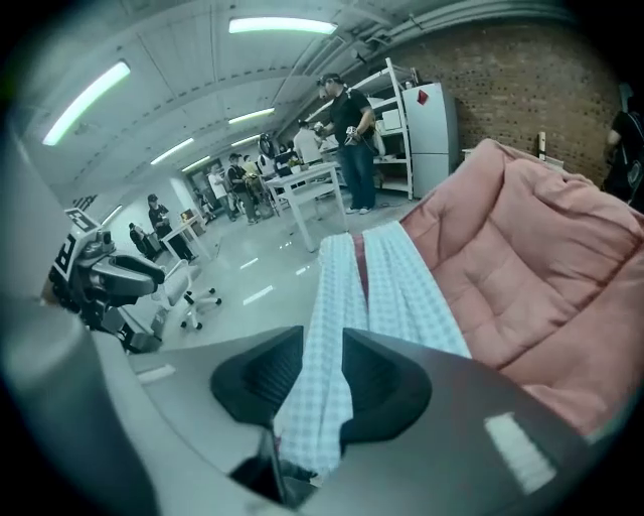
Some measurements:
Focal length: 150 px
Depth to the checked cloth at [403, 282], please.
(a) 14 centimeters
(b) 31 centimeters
b
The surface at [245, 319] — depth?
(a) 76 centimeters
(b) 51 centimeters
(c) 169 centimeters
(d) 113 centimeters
d
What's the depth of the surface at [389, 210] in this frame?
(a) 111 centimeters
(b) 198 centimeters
b
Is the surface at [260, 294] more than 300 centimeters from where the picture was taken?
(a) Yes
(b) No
b
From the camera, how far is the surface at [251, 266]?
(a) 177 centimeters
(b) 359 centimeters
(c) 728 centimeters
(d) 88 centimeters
a
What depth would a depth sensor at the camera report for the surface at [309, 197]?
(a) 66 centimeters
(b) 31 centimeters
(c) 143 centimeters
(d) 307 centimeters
c
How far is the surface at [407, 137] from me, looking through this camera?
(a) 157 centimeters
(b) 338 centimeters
a
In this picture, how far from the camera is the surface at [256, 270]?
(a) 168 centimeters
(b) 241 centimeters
a
